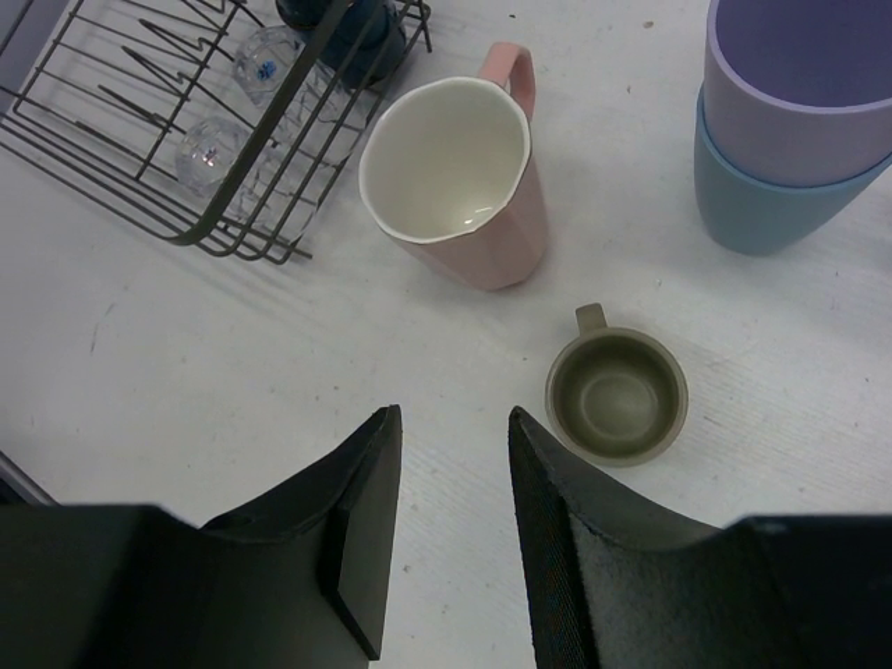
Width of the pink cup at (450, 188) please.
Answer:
8.0 centimetres.
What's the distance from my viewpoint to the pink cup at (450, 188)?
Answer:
30.6 centimetres.
